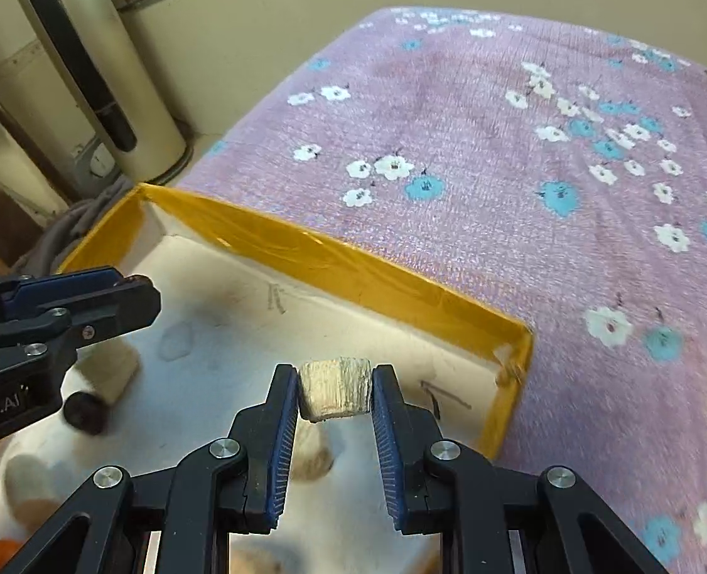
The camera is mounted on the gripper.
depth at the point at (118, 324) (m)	0.120
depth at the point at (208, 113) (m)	1.662
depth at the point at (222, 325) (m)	0.189
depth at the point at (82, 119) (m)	1.348
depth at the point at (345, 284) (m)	0.170
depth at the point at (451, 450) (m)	0.078
